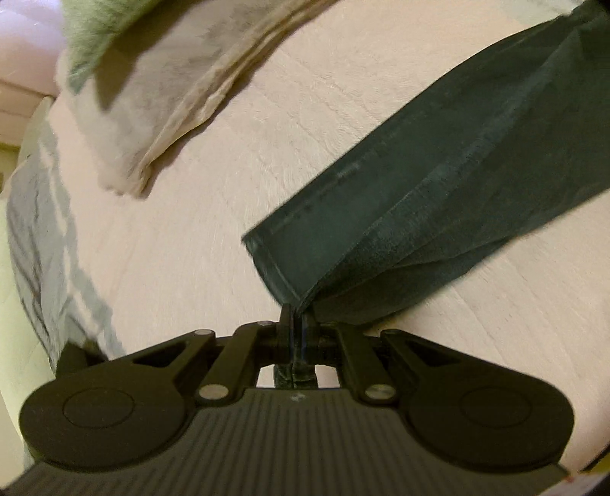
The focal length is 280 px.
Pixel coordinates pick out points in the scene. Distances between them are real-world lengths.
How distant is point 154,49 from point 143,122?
107 millimetres

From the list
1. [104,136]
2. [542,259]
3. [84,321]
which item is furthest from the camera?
[84,321]

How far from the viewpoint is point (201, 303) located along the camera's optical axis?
36.9 cm

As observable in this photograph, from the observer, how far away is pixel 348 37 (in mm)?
302

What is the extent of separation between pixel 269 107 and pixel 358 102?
0.388ft

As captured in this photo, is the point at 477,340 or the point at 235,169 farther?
the point at 235,169

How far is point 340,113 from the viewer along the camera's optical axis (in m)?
0.31

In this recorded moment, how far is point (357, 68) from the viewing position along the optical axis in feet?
0.99

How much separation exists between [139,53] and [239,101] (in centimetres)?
16.9

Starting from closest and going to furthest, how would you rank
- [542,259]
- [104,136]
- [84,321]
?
[542,259], [104,136], [84,321]

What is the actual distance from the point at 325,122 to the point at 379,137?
7.5 centimetres

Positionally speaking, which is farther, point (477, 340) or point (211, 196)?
point (211, 196)

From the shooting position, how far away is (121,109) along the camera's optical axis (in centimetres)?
30.3

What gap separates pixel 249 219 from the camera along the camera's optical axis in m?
0.35

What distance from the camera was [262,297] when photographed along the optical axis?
1.118 feet

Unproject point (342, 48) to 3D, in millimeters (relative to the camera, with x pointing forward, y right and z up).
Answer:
(305, 51, 275)

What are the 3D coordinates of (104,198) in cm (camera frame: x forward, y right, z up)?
(44.6, -38.9, 10.7)

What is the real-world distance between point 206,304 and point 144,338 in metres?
0.16

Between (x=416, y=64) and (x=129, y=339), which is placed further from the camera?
(x=129, y=339)

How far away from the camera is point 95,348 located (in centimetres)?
45.8

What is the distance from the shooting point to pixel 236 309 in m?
0.35

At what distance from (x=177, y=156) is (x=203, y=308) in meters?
0.23

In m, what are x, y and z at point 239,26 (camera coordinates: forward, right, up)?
(0.279, -0.085, 0.299)
